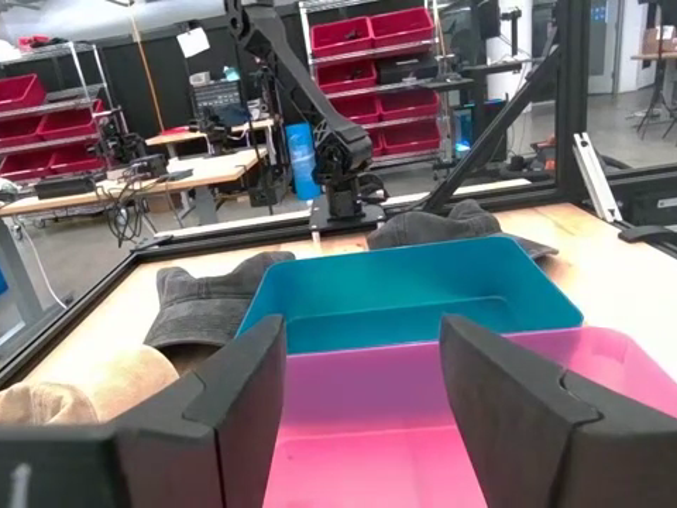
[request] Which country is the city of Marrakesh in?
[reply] It's in Morocco
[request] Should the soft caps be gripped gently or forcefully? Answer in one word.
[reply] Gently
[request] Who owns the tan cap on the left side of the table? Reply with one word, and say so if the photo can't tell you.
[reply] Unknown
[request] Between the dark hat at x=200, y=304 and the tan hat at x=52, y=402, what's closest to the camera? Answer in JSON.
[reply] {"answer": "tan hat"}
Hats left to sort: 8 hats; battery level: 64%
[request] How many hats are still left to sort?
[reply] There are 8 hats left to sort.
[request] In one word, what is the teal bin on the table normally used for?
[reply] Storage
[request] Depth reading at point x=143, y=170 (feet)? Answer in JSON.
[reply] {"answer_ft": 7}
